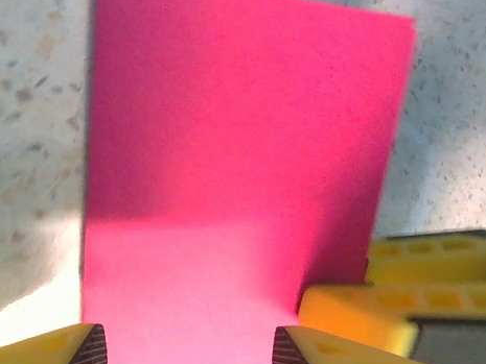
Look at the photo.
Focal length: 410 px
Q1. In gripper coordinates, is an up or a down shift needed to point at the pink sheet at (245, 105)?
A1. up

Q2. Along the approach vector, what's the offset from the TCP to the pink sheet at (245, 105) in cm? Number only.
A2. 4.4

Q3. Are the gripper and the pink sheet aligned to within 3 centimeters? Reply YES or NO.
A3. NO

